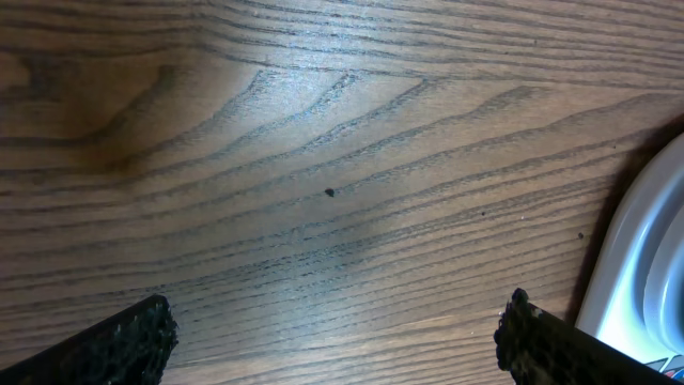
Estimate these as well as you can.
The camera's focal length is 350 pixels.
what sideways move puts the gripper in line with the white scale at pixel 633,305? 16.9 centimetres to the right
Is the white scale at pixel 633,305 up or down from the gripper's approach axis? down
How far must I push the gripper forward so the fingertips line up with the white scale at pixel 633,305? 8.0 centimetres
